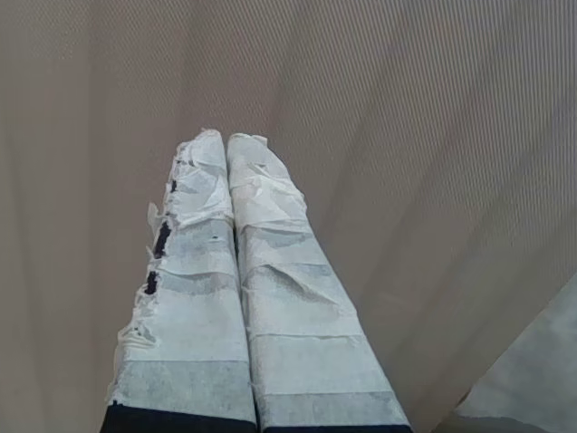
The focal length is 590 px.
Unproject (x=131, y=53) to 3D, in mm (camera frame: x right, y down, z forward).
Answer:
(-71, -75, 260)

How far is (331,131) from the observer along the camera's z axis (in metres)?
0.305

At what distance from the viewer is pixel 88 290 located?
1.248ft

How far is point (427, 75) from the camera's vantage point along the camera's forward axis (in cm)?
28.8

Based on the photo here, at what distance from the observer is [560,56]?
0.290 m

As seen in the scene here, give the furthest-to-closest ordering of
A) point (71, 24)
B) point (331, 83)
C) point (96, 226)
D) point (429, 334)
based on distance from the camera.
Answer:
point (429, 334) → point (96, 226) → point (331, 83) → point (71, 24)

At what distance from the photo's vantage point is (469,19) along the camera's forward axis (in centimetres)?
27.0

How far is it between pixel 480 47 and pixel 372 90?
0.049 metres

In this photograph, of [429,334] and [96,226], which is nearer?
[96,226]

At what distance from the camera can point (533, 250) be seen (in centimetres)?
38.6

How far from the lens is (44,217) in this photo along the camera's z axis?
329 mm

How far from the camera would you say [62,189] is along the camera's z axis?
0.315 meters

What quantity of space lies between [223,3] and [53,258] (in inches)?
7.83

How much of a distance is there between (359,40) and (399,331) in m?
0.234

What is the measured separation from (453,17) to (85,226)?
0.221 metres

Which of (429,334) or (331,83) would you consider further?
(429,334)

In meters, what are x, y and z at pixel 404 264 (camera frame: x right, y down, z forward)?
(0.069, 0.029, 0.386)

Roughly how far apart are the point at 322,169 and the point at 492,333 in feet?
0.669

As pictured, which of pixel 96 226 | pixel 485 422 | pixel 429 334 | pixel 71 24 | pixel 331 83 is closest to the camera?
pixel 71 24

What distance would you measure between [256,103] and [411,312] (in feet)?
0.664

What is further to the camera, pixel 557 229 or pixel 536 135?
pixel 557 229

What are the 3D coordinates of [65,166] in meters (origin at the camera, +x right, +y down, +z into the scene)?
(-0.119, -0.027, 0.303)

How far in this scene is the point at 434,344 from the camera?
0.454 meters
